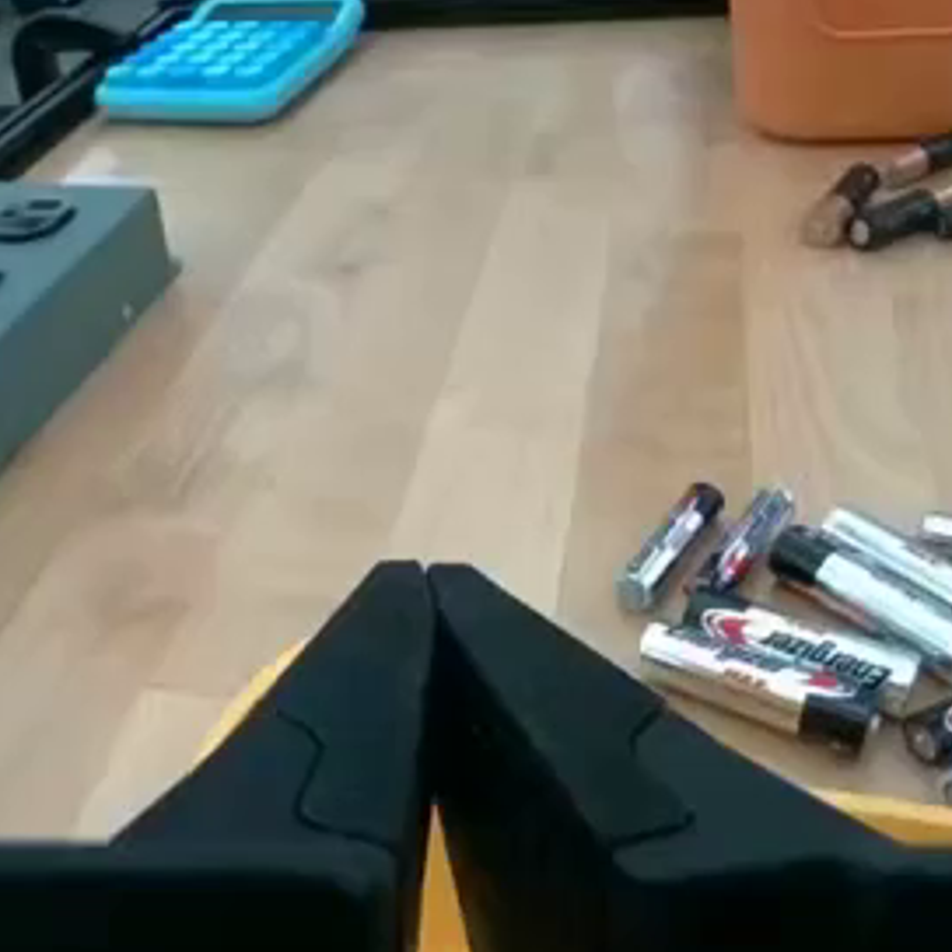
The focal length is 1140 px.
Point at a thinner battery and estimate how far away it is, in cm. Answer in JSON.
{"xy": [740, 677], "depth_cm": 24.2}
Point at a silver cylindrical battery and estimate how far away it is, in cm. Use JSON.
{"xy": [859, 593], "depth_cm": 25.7}
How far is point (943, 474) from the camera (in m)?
0.300
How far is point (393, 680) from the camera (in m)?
0.077
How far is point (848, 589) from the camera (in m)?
0.258
